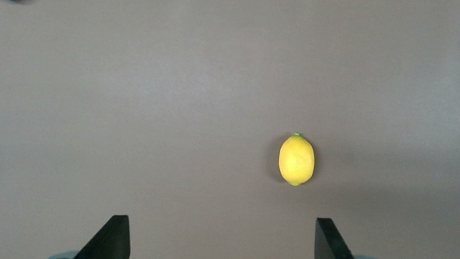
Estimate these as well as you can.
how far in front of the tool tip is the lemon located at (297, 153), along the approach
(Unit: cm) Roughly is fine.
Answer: 38cm
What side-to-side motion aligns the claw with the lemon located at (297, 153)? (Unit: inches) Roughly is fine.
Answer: 4in to the right
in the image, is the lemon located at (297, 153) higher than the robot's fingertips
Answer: yes
